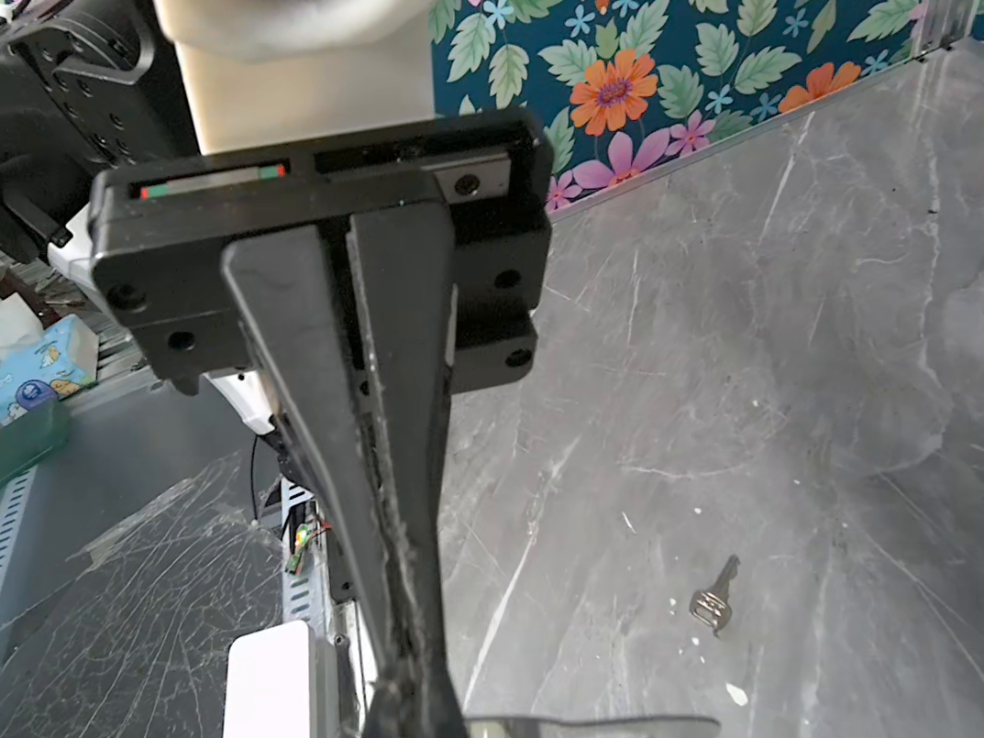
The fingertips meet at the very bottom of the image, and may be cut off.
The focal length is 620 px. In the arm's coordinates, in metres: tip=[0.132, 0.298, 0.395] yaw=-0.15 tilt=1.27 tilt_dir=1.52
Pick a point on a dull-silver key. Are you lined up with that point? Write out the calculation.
Dull-silver key: pixel (709, 607)
Going straight down, the gripper lands: below the picture
Offset right in the picture: about 0.095 m
Offset up in the picture: about 0.150 m
Picture right, in the arm's axes = (cos(yaw), sin(yaw)) = (cos(-0.15), sin(-0.15)) = (0.989, -0.149)
Picture up, in the arm's axes = (-sin(yaw), cos(yaw)) = (0.149, 0.989)
Move = offset right * picture right + offset up * picture up = 0.095 * (0.989, -0.149) + 0.150 * (0.149, 0.989) = (0.116, 0.134) m
Goal = tip + move = (0.132, 0.298) + (0.116, 0.134) = (0.248, 0.432) m
Distance to move = sqrt(0.116^2 + 0.134^2) = 0.177 m
Lined up (within 0.02 m)? 0.177 >= 0.02, so no
